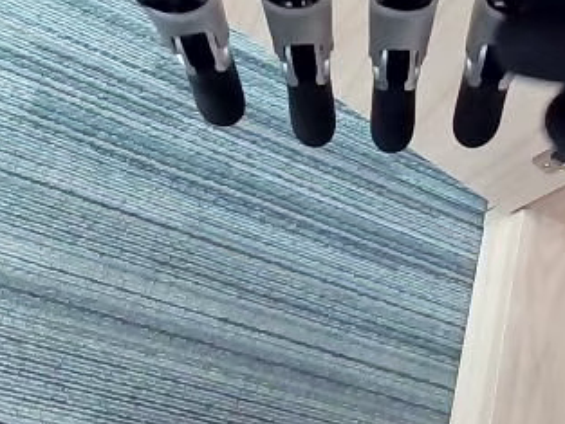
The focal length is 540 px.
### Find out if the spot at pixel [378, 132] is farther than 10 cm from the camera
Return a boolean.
true

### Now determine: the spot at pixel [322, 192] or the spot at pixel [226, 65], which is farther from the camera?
It's the spot at pixel [322, 192].

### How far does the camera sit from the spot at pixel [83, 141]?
Maybe 51.3 cm.

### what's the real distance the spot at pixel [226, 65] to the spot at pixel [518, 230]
Looks like 44.3 cm.

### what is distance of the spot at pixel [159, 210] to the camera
Looks like 51.0 cm.

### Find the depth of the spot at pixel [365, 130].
Roughly 57.9 cm.

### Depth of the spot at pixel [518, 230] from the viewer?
It's roughly 51.5 cm from the lens.

